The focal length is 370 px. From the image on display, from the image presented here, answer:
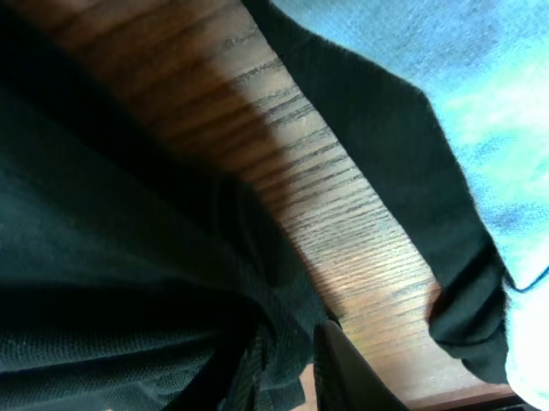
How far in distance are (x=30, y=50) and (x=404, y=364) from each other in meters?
0.21

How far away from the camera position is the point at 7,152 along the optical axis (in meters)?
0.07

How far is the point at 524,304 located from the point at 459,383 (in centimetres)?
16.4

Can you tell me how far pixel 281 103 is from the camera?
79 mm

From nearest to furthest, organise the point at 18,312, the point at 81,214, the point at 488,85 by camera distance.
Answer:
the point at 488,85 < the point at 81,214 < the point at 18,312

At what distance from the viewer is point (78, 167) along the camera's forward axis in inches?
3.17

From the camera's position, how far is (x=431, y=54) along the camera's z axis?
5.6 cm

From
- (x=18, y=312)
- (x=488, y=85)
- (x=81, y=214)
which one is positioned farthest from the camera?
(x=18, y=312)

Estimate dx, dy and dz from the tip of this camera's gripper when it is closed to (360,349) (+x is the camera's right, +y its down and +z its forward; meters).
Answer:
(0.040, 0.036, 0.085)

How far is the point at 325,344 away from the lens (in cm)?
7.9

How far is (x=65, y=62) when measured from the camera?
0.07 m

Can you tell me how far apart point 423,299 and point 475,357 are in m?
0.04

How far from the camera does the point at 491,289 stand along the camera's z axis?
0.13 metres

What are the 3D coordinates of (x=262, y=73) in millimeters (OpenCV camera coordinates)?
(-2, -26, 74)

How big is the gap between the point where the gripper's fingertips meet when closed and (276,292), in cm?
2.3

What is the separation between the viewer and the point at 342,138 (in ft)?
0.28

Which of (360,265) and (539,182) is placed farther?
(360,265)

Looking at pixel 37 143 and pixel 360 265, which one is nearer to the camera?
pixel 37 143

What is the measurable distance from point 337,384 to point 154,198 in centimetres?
5.8

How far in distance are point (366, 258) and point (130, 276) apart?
0.240ft

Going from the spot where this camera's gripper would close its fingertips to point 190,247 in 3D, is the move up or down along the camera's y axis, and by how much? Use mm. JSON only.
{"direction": "up", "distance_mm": 24}

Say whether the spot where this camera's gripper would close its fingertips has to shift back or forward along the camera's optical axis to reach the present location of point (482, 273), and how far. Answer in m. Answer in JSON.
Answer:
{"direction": "forward", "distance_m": 0.025}

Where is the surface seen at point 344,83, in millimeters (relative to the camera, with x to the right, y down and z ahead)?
(14, -25, 74)

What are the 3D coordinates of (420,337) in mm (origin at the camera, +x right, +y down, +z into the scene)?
(70, 63, 175)

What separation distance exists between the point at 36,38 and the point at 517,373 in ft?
0.70

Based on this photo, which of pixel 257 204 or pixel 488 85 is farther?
pixel 257 204

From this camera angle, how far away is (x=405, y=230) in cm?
11.1
